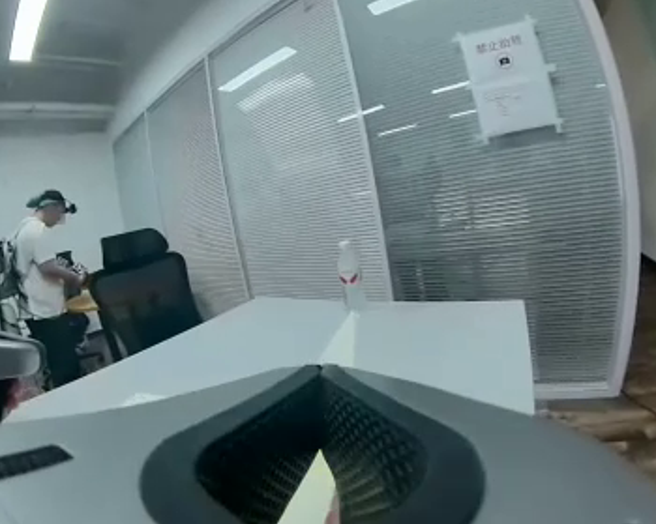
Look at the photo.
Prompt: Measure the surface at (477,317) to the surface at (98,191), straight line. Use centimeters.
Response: 397.8 centimeters

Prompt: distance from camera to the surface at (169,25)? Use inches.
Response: 71.3 inches

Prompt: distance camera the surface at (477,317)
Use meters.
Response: 0.658 meters

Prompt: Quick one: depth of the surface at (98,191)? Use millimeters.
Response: 2846 millimeters

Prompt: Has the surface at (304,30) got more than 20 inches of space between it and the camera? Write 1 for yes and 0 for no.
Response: 1

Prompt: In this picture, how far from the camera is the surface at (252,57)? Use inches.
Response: 58.5 inches

